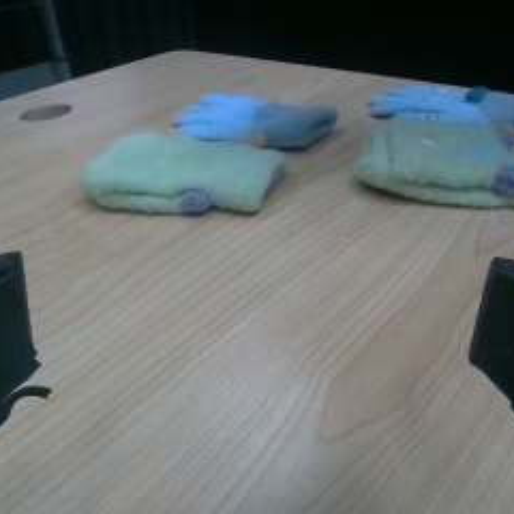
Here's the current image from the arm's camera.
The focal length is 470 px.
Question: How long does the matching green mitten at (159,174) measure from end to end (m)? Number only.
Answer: 0.107

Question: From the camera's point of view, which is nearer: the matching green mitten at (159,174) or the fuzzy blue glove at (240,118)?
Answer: matching green mitten

